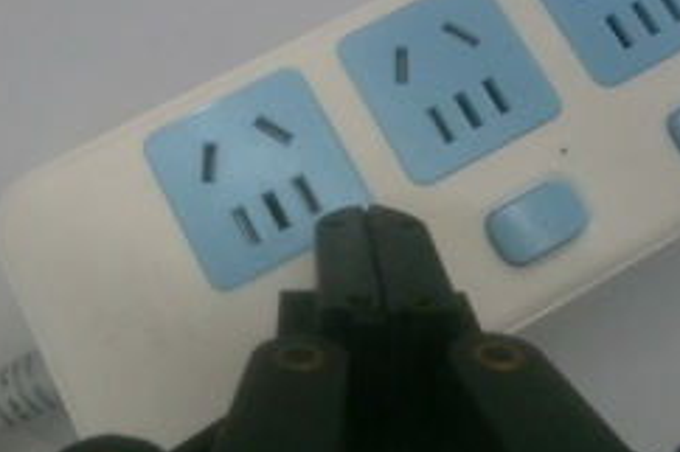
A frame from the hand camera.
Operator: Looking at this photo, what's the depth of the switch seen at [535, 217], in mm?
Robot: Around 113 mm
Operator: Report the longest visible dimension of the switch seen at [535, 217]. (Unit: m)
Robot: Around 0.02 m
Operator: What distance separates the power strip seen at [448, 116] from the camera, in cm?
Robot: Around 12 cm
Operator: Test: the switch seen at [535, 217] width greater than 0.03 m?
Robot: Nope
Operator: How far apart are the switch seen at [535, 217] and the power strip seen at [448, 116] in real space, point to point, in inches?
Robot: Around 1 in
